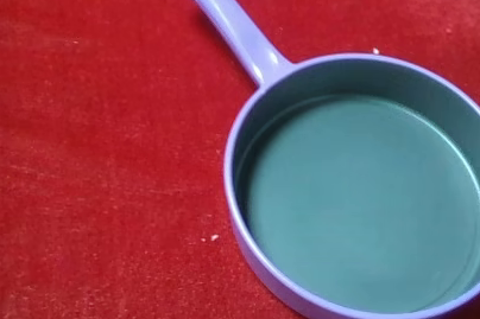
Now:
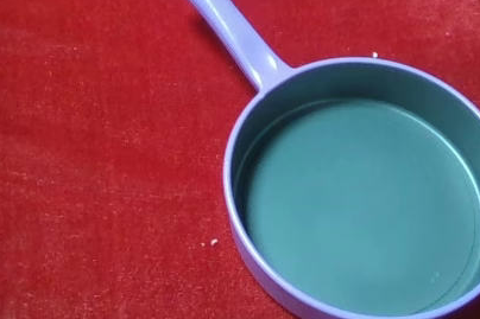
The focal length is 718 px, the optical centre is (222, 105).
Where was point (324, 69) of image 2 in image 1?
[325, 65]
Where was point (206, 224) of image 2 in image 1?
[206, 220]
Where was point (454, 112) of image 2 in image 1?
[455, 109]
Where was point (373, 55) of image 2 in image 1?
[374, 51]
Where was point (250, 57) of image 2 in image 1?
[251, 52]
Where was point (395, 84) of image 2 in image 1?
[396, 81]
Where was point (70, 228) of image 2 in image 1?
[71, 222]
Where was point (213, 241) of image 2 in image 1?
[213, 236]
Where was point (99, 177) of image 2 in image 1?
[99, 172]
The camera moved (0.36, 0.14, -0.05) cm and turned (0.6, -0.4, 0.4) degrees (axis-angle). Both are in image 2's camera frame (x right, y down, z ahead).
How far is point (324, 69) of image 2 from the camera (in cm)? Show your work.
Match in image 1: (325, 65)
Lens distortion: small
Corrected for the turn = (325, 65) rotated by (-0.6, 0.4, -0.4) degrees = (330, 72)
Parallax in x = 330 − 324 = 6 px, too small to triangulate
Estimated depth ≈ 39.2 cm
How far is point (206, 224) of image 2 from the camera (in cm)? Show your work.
Match in image 1: (206, 220)
Lens distortion: small
Corrected for the turn = (206, 220) rotated by (-0.6, 0.4, -0.4) degrees = (212, 228)
Parallax in x = 212 − 206 = 6 px, too small to triangulate
Estimated depth ≈ 38.1 cm
